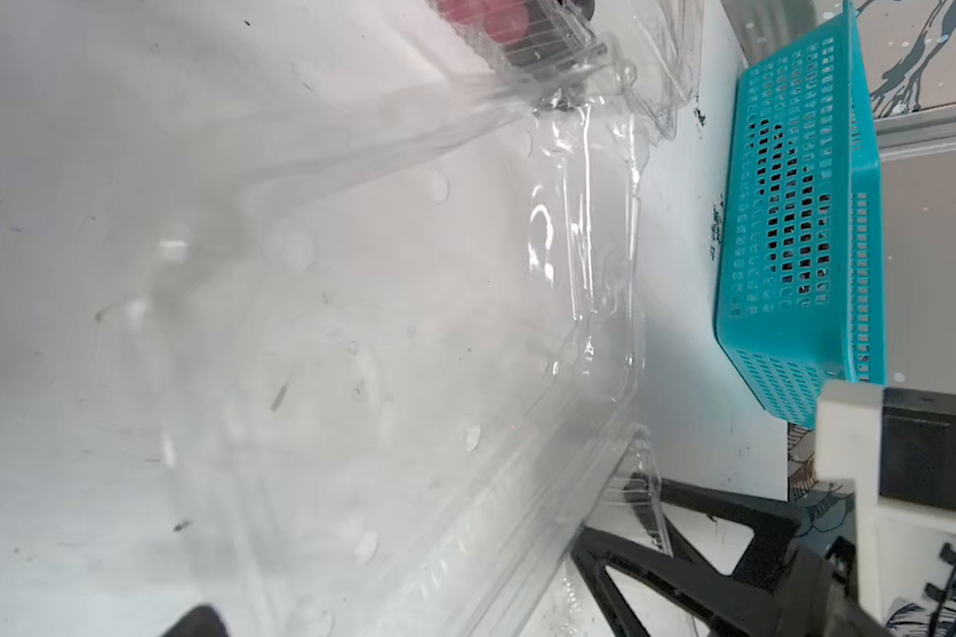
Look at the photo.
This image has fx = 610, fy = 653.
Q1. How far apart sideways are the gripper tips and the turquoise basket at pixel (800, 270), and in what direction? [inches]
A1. Approximately 8.5 inches right.

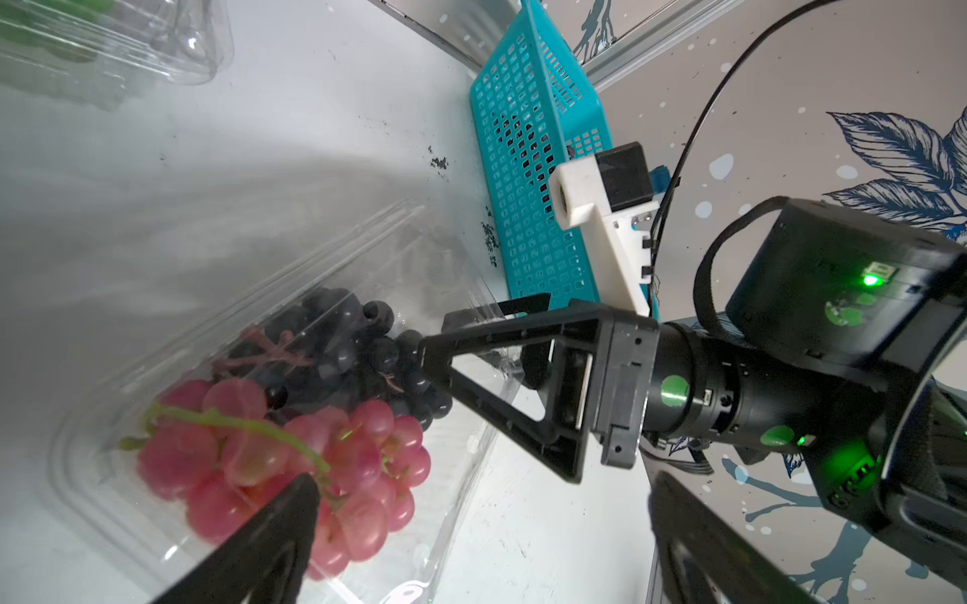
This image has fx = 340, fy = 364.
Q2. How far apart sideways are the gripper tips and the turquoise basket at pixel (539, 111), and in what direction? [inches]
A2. Approximately 2.2 inches right.

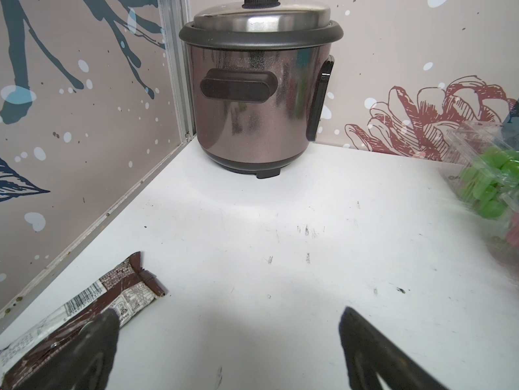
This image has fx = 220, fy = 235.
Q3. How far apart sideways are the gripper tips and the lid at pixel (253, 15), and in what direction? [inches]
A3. Approximately 1.0 inches right.

